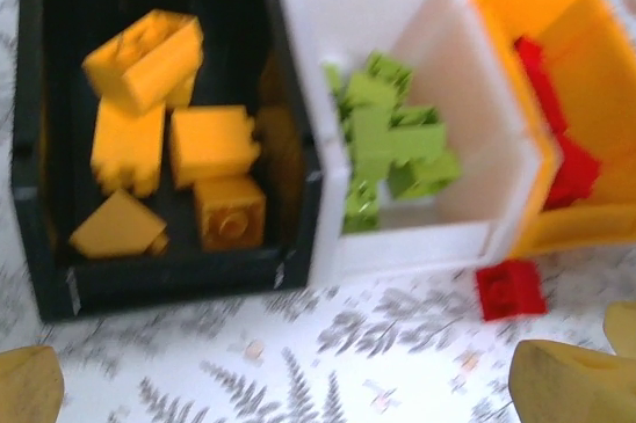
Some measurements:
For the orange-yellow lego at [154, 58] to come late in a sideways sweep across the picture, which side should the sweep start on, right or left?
right
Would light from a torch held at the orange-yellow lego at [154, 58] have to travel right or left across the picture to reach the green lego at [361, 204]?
right
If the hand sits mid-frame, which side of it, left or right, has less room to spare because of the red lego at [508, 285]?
right
